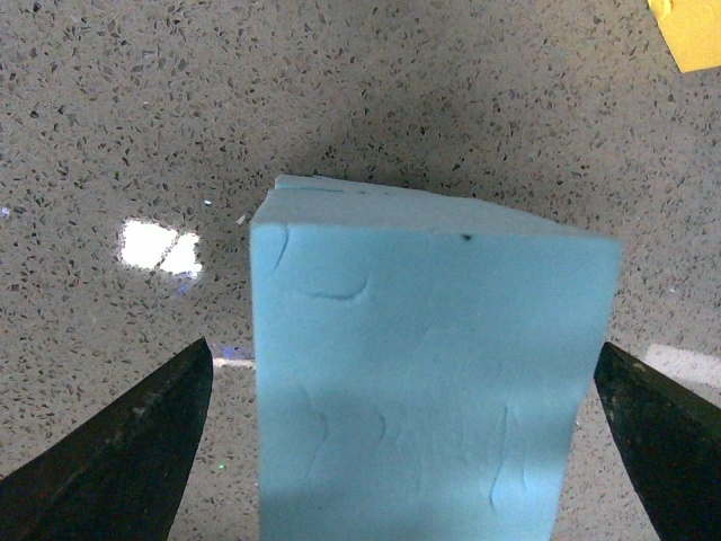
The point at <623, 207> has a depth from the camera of 0.198 m.
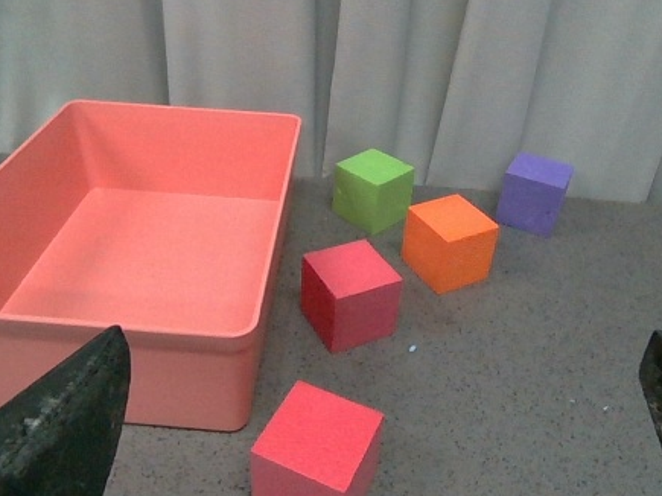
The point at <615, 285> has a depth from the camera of 0.599 m.
